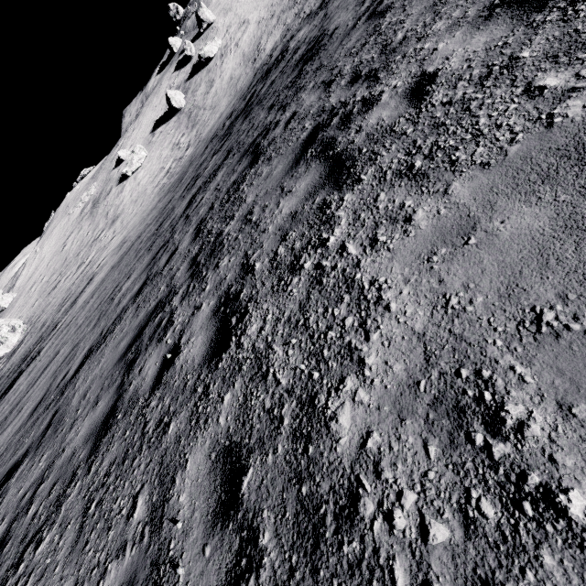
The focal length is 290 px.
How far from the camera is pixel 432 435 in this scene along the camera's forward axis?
1.19 m

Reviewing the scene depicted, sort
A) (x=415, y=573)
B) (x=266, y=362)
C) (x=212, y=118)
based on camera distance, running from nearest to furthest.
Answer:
(x=415, y=573)
(x=266, y=362)
(x=212, y=118)

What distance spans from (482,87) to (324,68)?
6307mm

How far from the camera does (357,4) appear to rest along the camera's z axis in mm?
9516

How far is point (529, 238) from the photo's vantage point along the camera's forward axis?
1.39 m

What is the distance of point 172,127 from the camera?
33.6 m

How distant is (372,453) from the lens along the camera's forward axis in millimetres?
1308

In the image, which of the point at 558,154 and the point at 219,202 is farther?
the point at 219,202

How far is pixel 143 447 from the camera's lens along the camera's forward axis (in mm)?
2688

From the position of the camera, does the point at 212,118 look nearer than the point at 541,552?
No

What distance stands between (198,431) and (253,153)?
22.2ft

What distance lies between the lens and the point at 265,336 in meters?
2.39

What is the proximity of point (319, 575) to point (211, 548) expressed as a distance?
2.38ft

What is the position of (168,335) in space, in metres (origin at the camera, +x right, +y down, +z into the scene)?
(-1.69, 0.57, 3.95)

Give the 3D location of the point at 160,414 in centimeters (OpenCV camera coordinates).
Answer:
(-128, 117, 283)

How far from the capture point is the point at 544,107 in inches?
70.6

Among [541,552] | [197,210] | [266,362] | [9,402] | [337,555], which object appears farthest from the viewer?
[9,402]

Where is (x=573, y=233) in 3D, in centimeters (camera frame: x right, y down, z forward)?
(122, -26, 127)

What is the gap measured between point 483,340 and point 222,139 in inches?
641

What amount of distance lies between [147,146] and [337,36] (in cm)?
3494

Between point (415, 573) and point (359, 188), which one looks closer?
point (415, 573)

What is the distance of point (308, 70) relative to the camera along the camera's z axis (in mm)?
8711

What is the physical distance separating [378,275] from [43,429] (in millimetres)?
6979
